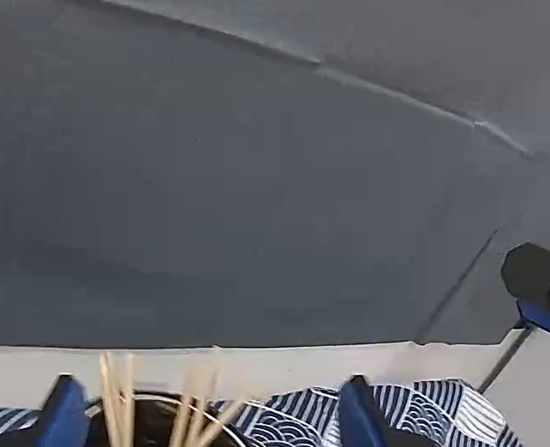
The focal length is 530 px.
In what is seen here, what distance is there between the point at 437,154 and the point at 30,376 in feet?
1.468

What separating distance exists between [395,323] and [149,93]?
445 mm

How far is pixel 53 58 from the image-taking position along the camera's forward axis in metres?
0.307

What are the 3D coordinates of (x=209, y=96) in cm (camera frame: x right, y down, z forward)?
(-4.6, -9.2, 37.3)

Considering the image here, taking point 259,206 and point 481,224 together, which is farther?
point 481,224

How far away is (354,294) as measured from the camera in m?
0.581

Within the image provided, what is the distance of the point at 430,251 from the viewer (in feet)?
1.959

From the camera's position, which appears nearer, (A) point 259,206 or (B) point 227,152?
(B) point 227,152

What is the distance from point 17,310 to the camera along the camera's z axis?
40.1cm

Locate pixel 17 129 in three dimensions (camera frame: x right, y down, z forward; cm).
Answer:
(-17.1, -6.6, 32.1)

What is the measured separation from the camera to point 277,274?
20.04 inches

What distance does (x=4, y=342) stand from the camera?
412 mm

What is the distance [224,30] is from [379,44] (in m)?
0.136

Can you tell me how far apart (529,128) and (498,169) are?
2.47 inches

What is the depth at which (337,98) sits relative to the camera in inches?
16.64

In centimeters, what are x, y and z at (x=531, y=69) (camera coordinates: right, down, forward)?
(28.3, -16.8, 51.2)

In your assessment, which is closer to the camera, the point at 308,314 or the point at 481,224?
the point at 308,314

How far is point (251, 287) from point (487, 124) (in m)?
0.300

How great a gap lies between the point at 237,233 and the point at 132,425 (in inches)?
9.19

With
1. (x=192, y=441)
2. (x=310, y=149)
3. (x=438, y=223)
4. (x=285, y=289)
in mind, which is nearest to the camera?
(x=192, y=441)

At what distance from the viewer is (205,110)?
1.239 ft

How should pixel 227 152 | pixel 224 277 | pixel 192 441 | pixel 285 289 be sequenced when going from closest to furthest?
pixel 192 441 < pixel 227 152 < pixel 224 277 < pixel 285 289

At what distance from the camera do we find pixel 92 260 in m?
0.408
